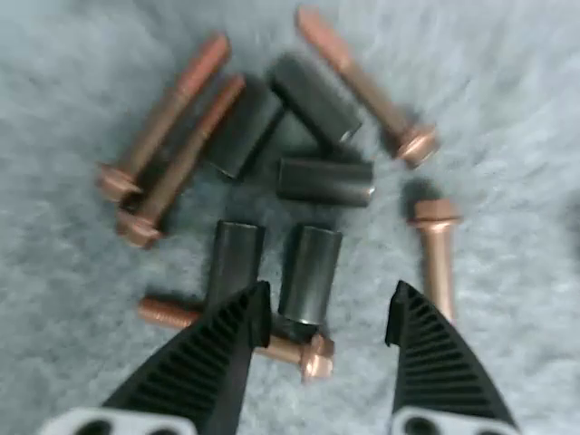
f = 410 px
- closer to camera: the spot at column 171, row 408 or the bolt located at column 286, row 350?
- The spot at column 171, row 408.
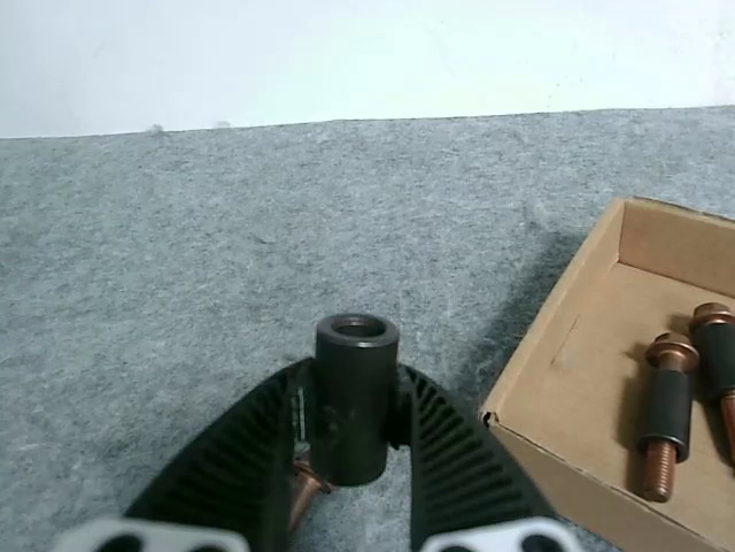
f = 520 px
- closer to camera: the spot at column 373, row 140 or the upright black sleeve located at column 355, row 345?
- The upright black sleeve located at column 355, row 345.
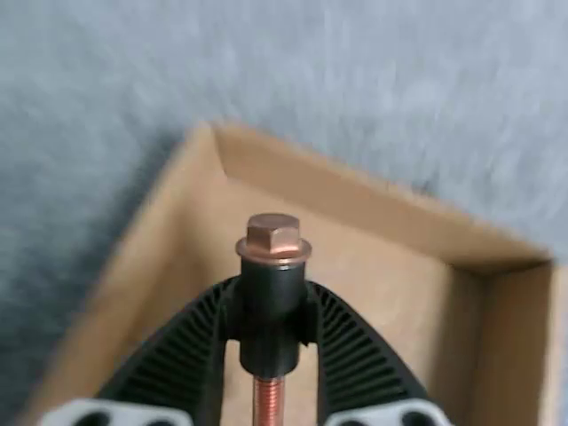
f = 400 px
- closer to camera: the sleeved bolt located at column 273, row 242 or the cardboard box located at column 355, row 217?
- The sleeved bolt.
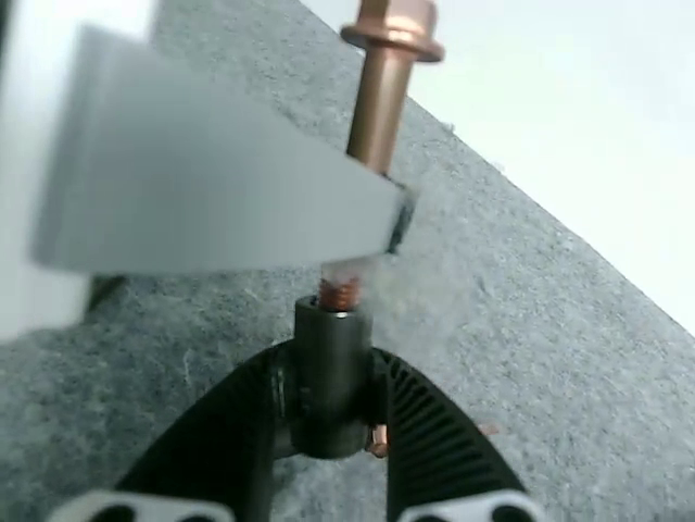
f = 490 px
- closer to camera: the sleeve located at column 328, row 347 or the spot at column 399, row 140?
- The sleeve located at column 328, row 347.
